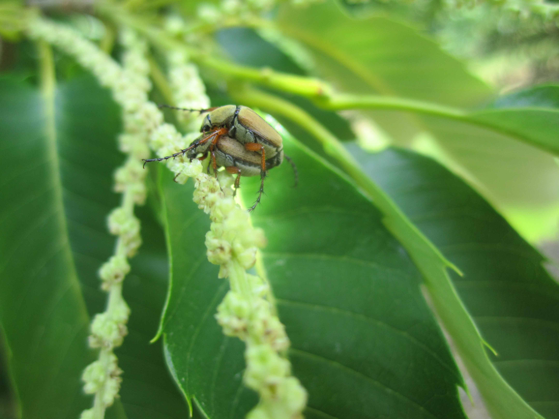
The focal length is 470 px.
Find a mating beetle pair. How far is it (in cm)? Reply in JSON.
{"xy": [236, 144], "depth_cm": 5.1}
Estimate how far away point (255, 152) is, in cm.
5.2
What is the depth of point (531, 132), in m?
0.06
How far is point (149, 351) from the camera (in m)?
0.06
